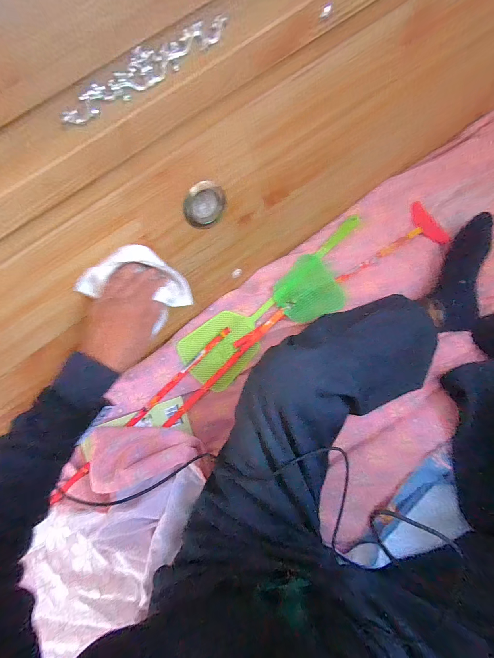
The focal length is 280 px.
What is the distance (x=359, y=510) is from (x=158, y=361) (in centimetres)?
46.6

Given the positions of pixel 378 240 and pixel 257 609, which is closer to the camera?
pixel 257 609

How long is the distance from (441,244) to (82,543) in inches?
37.11

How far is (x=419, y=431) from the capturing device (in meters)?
0.536

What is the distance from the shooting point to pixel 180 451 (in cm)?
49.7

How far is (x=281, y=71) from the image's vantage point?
0.372m

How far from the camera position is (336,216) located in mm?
643

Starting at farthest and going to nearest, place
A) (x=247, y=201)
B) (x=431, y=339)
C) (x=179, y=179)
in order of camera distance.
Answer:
1. (x=431, y=339)
2. (x=247, y=201)
3. (x=179, y=179)

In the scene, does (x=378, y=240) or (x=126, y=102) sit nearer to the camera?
(x=126, y=102)

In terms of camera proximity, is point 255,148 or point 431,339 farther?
point 431,339

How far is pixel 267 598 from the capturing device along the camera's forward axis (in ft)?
1.131

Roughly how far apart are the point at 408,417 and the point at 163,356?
50.0 centimetres

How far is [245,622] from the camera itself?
33.3cm

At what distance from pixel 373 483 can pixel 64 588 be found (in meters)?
0.586

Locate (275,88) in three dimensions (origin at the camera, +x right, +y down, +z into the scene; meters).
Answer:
(0.039, -0.330, 0.383)

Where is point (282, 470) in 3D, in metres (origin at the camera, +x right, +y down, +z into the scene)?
(0.052, 0.205, 0.405)

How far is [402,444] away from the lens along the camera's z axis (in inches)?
20.94

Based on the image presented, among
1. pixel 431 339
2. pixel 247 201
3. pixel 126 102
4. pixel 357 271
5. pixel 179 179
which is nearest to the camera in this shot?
pixel 126 102

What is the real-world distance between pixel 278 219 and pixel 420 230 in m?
0.342

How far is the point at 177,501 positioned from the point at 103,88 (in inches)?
23.73

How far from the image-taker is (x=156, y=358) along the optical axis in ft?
1.870

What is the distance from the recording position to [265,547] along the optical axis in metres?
0.380

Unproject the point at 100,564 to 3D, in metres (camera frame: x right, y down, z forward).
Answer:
(-0.264, 0.425, 0.504)
